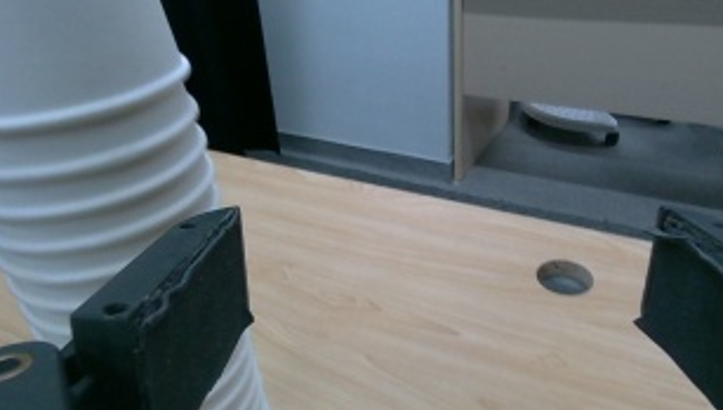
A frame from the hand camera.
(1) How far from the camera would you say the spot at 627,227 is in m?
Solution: 1.45 meters.
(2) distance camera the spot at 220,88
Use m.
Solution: Somewhere near 1.55 meters.
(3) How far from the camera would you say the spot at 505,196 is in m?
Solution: 1.66 meters or so.
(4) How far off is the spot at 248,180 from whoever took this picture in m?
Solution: Close to 0.66 meters.
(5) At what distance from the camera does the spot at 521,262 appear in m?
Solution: Looks like 0.47 meters.
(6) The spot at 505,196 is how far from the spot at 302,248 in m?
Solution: Roughly 1.26 meters.
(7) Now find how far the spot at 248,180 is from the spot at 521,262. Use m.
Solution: Just about 0.36 meters.
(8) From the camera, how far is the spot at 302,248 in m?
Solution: Somewhere near 0.52 meters.
